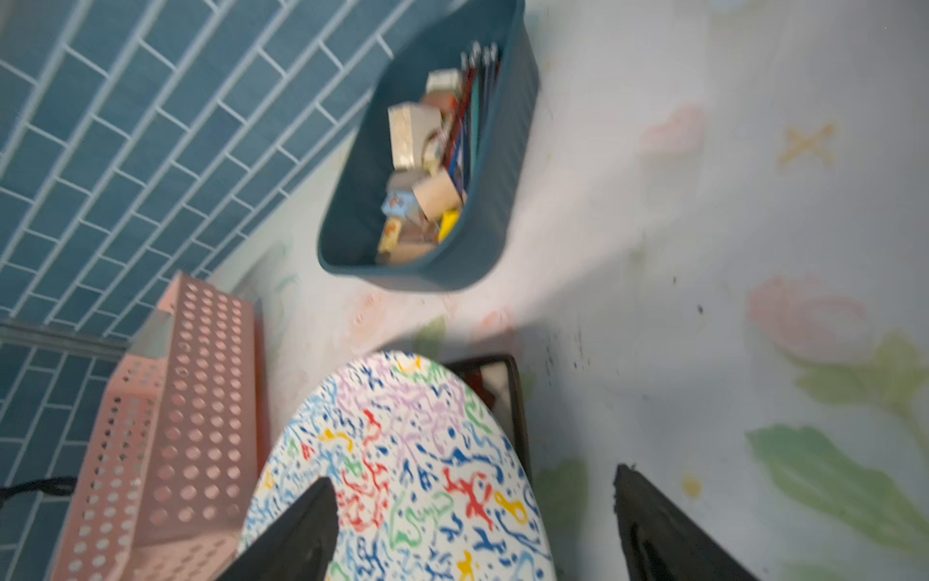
For alignment with the round squiggle-patterned plate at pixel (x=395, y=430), the direction of travel is left.
